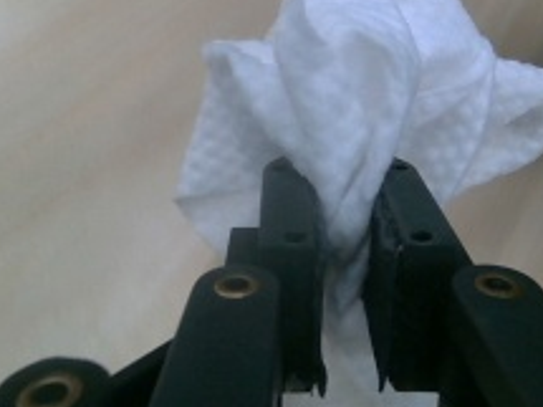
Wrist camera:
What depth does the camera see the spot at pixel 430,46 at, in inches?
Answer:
~4.0 inches
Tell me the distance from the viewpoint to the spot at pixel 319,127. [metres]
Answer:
~0.091 metres
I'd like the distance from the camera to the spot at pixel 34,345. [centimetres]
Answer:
~14.5 centimetres
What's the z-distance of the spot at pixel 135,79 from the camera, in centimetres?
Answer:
~18.8 centimetres
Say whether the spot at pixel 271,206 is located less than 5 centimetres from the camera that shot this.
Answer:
no
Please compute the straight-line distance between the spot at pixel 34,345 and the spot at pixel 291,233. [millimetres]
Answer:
~97 millimetres
